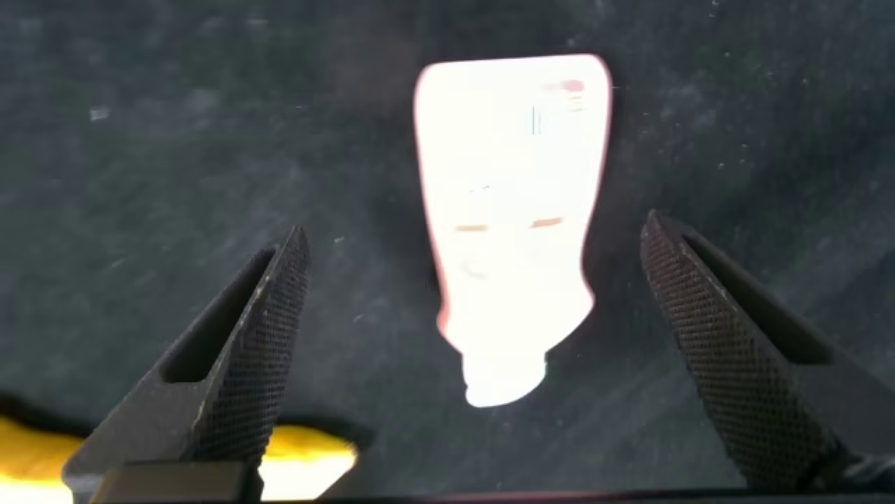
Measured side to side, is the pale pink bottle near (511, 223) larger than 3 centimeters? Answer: Yes.
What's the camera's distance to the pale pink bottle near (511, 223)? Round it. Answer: Approx. 0.13 meters.
